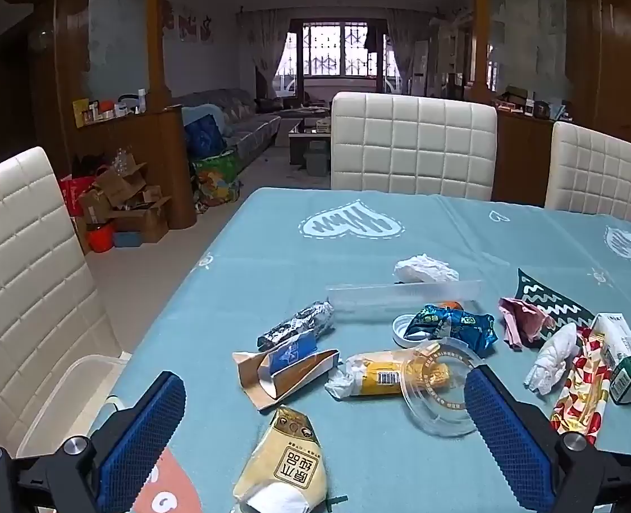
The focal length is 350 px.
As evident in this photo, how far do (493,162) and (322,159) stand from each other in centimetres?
263.3

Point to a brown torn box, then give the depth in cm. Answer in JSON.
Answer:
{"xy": [280, 375], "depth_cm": 25.9}

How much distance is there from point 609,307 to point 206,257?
0.58 metres

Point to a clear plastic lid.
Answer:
(443, 414)

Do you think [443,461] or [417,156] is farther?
[417,156]

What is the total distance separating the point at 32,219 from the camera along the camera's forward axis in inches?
17.92

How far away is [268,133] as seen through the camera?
4.21 m

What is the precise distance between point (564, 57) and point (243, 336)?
102.75 inches

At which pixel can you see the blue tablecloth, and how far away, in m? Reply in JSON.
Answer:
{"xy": [381, 509], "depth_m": 0.180}

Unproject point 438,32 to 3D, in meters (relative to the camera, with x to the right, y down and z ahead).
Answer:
(1.755, -3.309, 4.053)

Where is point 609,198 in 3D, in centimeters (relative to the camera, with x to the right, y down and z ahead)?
(86.2, -18.6, 73.1)

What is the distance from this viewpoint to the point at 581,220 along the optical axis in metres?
0.60

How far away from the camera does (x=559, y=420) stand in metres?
0.21

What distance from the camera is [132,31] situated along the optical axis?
6.299 ft

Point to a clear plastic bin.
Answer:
(67, 397)

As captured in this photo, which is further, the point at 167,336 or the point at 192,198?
the point at 192,198

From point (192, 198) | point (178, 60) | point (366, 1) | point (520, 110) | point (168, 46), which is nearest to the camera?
point (520, 110)

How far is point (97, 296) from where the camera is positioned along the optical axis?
621mm

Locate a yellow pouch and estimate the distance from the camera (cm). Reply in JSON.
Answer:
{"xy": [283, 464], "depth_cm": 18.4}

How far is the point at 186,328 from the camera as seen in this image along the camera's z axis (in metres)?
0.34

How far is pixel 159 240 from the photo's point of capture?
7.263 feet

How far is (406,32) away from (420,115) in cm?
535.4
